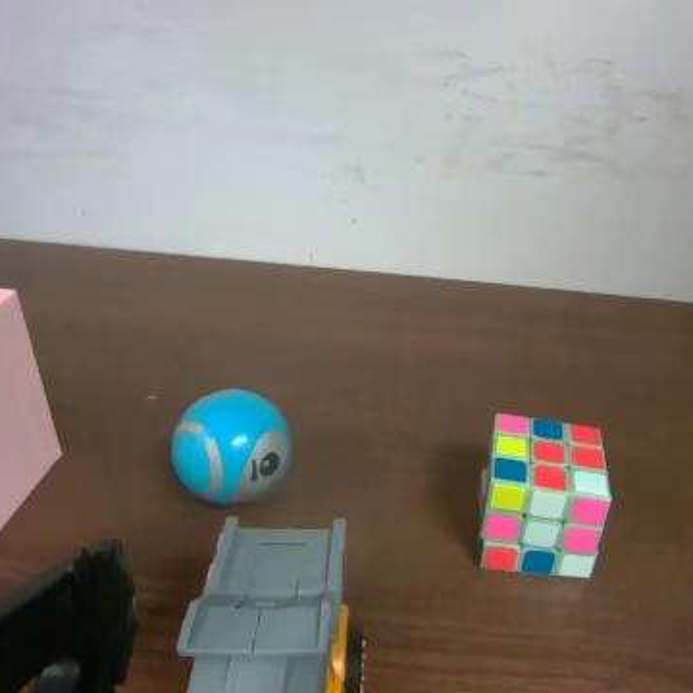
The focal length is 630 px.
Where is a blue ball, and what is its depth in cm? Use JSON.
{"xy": [233, 432], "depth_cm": 30.8}
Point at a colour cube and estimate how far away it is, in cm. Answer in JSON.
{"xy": [545, 497], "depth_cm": 28.7}
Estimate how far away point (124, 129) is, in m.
0.564
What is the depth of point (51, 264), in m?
0.575
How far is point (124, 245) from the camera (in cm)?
61.9
